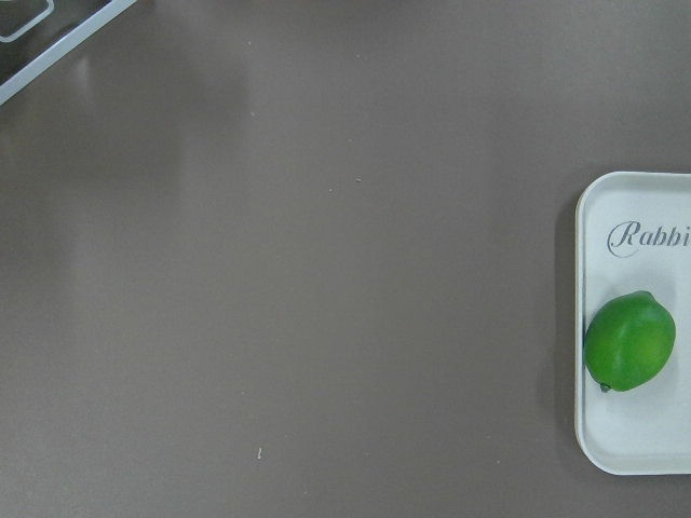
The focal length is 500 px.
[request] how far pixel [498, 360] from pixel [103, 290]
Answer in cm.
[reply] Approximately 28.6 centimeters.
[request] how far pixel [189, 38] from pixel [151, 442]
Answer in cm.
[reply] Approximately 28.8 centimeters.
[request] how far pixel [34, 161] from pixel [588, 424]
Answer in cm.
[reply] Approximately 44.2 centimeters.
